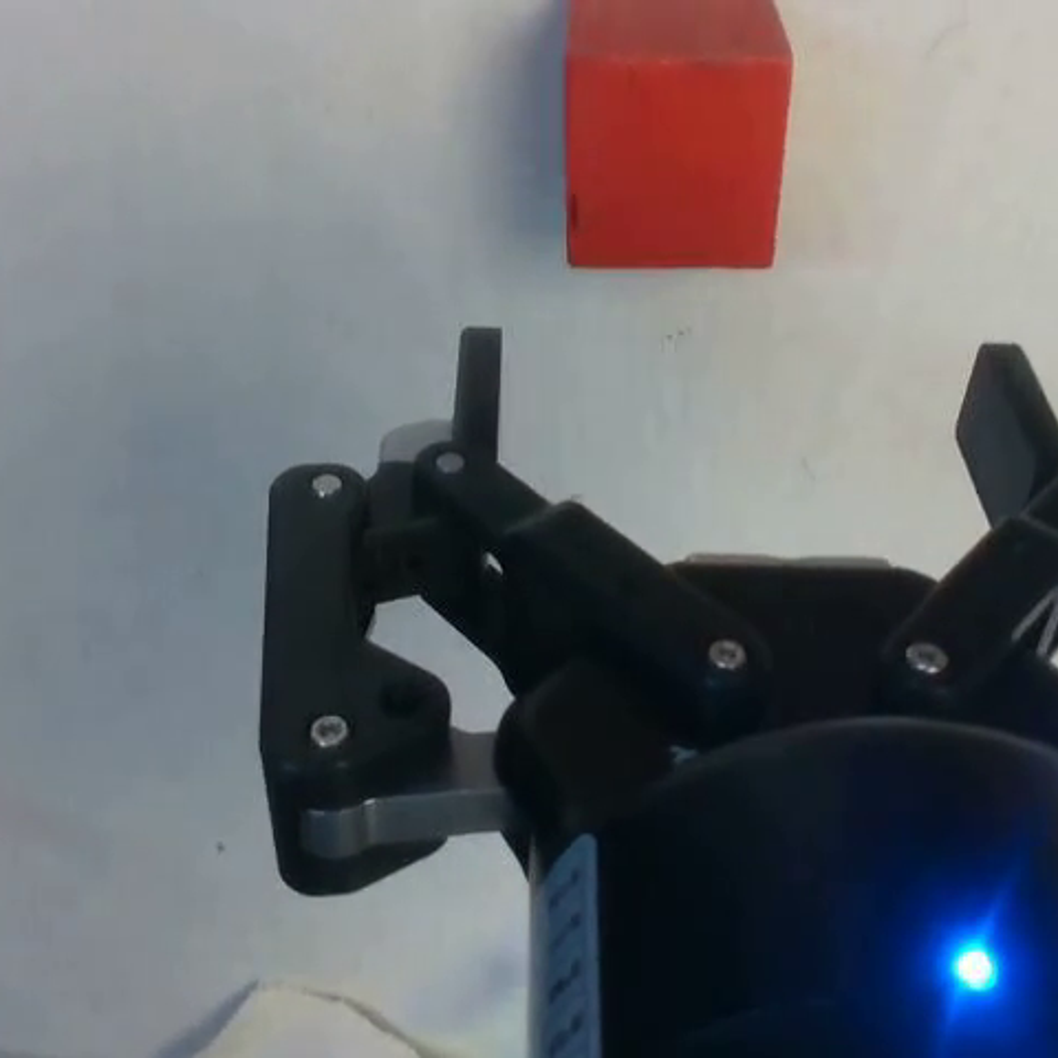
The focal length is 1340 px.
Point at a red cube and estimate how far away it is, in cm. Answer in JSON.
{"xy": [675, 82], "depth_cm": 28.9}
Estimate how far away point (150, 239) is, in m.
0.370
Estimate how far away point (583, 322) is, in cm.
38.4
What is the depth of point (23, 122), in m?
0.350
